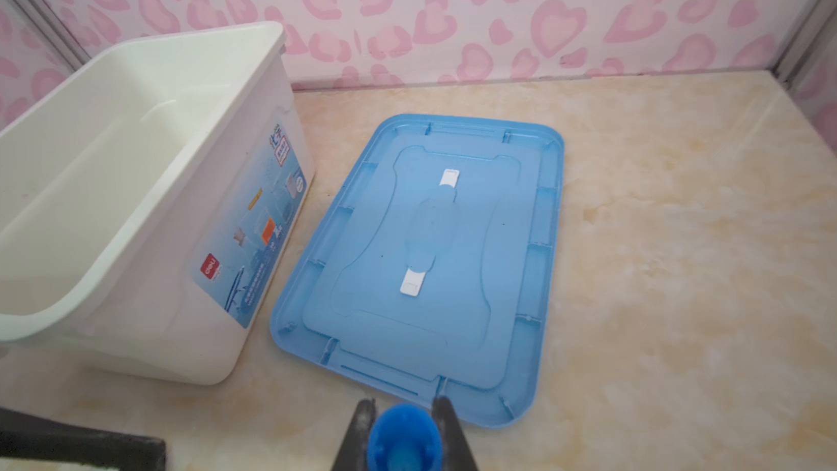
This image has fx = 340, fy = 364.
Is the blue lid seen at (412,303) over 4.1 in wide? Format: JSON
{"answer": true}
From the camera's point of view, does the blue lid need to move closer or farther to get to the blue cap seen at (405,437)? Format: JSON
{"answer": "closer"}
